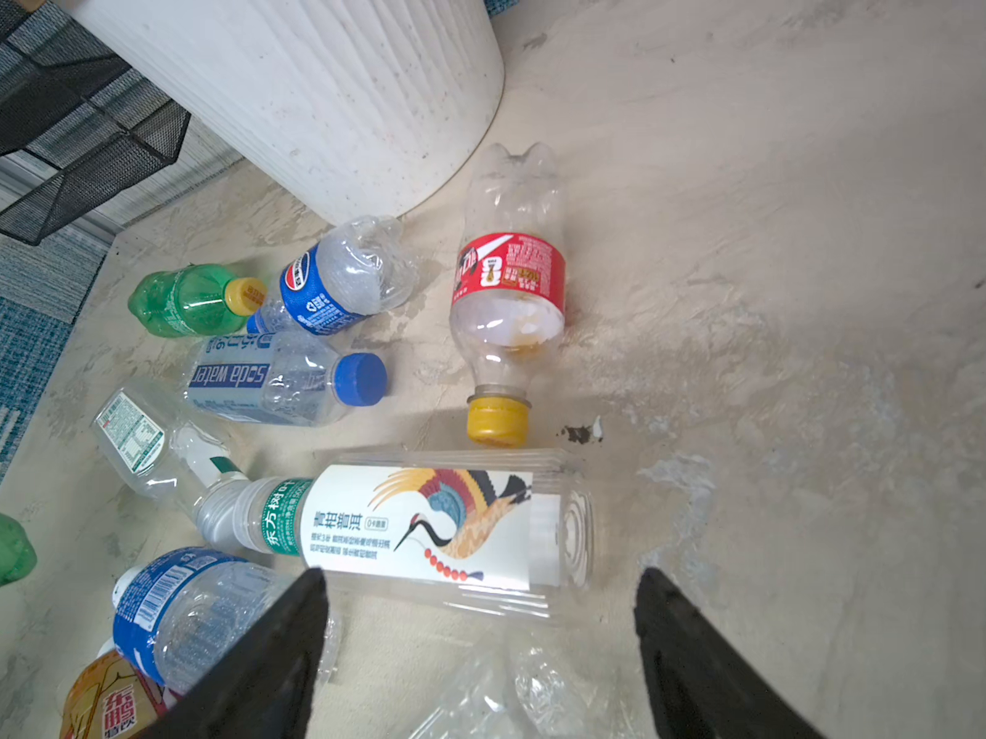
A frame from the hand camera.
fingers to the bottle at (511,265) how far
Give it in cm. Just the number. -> 14.4
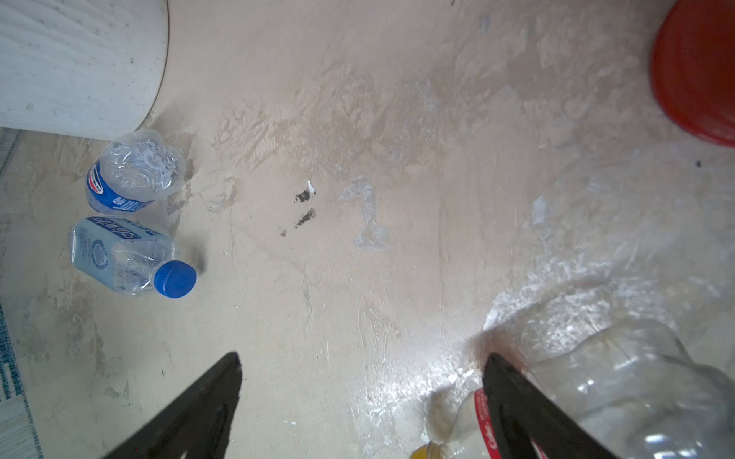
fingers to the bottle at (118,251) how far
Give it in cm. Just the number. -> 28.1
